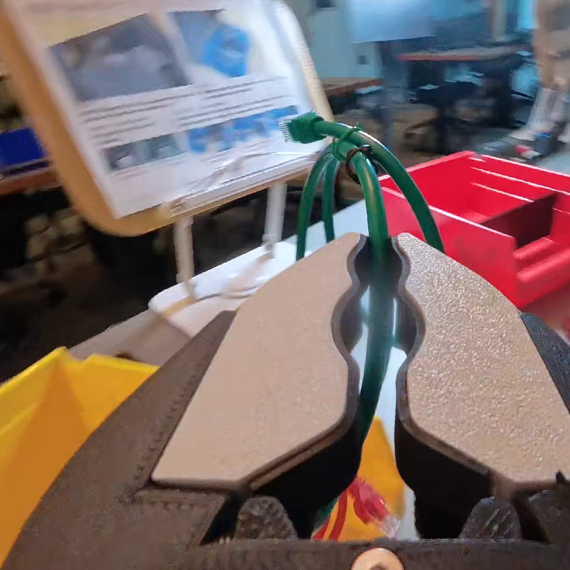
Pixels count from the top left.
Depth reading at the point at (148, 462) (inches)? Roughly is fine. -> About 3 in.
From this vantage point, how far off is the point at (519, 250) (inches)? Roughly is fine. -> About 23 in.
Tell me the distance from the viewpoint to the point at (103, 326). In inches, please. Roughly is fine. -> About 82 in.
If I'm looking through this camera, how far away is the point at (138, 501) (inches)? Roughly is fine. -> About 3 in.
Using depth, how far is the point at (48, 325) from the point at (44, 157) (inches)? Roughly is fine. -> About 32 in.
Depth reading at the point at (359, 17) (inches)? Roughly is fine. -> About 31 in.
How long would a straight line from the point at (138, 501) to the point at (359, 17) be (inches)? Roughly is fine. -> About 35 in.
